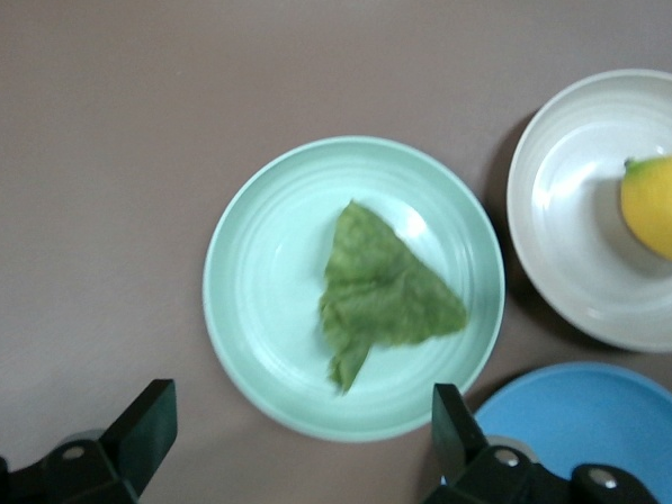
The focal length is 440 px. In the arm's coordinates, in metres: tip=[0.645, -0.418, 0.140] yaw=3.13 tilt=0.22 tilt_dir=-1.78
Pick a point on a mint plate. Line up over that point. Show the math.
Mint plate: pixel (263, 302)
Going straight down, the gripper lands at: (309, 355)
Error right in the image ≈ -0.030 m
Error up in the image ≈ 0.038 m
Image right, in the arm's axes = (cos(yaw), sin(yaw)) = (cos(3.13), sin(3.13)) = (-1.000, 0.012)
Image up, in the arm's axes = (-sin(yaw), cos(yaw)) = (-0.012, -1.000)
Move = error right * image right + error up * image up = -0.030 * (-1.000, 0.012) + 0.038 * (-0.012, -1.000) = (0.030, -0.038) m
New position = tip + move = (0.645, -0.418) + (0.030, -0.038) = (0.675, -0.456) m
Distance to move = sqrt(0.030^2 + (-0.038)^2) = 0.048 m
Already lined up (within 0.02 m)? 0.048 >= 0.02, so no
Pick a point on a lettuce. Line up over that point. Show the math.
Lettuce: pixel (385, 290)
Going straight down, the gripper lands at: (309, 355)
Error right in the image ≈ 0.051 m
Error up in the image ≈ 0.044 m
Image right, in the arm's axes = (cos(yaw), sin(yaw)) = (cos(3.13), sin(3.13)) = (-1.000, 0.012)
Image up, in the arm's axes = (-sin(yaw), cos(yaw)) = (-0.012, -1.000)
Move = error right * image right + error up * image up = 0.051 * (-1.000, 0.012) + 0.044 * (-0.012, -1.000) = (-0.052, -0.043) m
New position = tip + move = (0.645, -0.418) + (-0.052, -0.043) = (0.593, -0.461) m
Distance to move = sqrt((-0.052)^2 + (-0.043)^2) = 0.067 m
Already lined up (within 0.02 m)? 0.067 >= 0.02, so no
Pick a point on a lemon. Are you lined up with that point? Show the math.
Lemon: pixel (657, 206)
Going straight down, the gripper lands at: (309, 355)
Error right in the image ≈ 0.227 m
Error up in the image ≈ 0.094 m
Image right, in the arm's axes = (cos(yaw), sin(yaw)) = (cos(3.13), sin(3.13)) = (-1.000, 0.012)
Image up, in the arm's axes = (-sin(yaw), cos(yaw)) = (-0.012, -1.000)
Move = error right * image right + error up * image up = 0.227 * (-1.000, 0.012) + 0.094 * (-0.012, -1.000) = (-0.228, -0.091) m
New position = tip + move = (0.645, -0.418) + (-0.228, -0.091) = (0.417, -0.509) m
Distance to move = sqrt((-0.228)^2 + (-0.091)^2) = 0.245 m
Lined up (within 0.02 m)? 0.245 >= 0.02, so no
